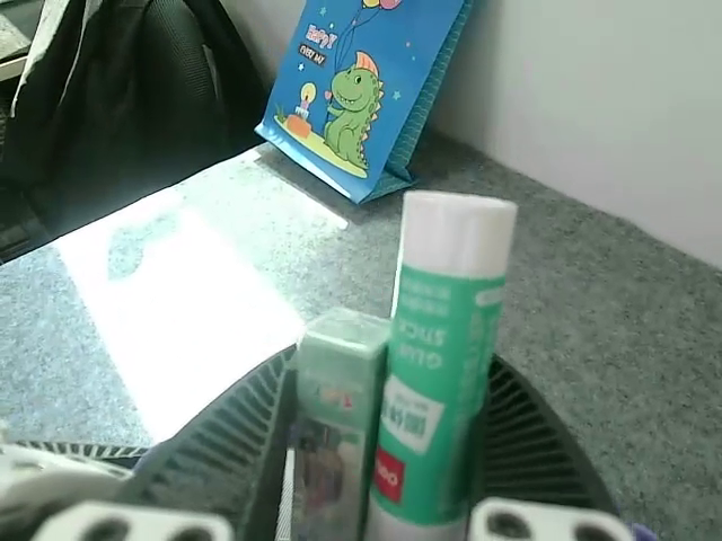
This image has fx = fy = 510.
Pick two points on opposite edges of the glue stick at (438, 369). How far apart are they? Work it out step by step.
Actual size: about 2.0 cm
Endpoints: (389, 364), (487, 375)
Size in the image = sqrt((487 - 389)^2 + (375 - 364)^2) = 99 px
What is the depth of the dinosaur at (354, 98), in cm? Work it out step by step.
Actual size: about 10.3 cm
Endpoints: (343, 158), (364, 53)
Size in the image = sqrt((364 - 343)^2 + (158 - 53)^2) = 107 px
Distance = focal length * actual size / size in the image = 510 * 10.3 / 107 = 49.1 cm
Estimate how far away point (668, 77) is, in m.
0.381
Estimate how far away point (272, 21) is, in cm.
78.7
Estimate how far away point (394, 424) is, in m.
0.100
